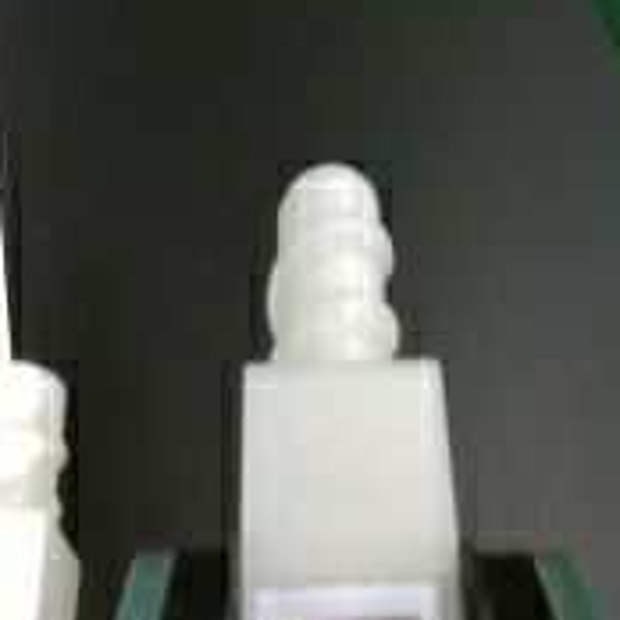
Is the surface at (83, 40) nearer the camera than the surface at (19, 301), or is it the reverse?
The surface at (19, 301)

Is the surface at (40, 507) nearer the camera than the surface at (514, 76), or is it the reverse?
The surface at (40, 507)

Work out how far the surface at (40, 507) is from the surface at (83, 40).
11.8 cm

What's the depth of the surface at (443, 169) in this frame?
22.3 cm

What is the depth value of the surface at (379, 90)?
23.1 cm

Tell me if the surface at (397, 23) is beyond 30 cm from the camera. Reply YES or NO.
NO

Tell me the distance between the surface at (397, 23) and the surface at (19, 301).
16.0 cm

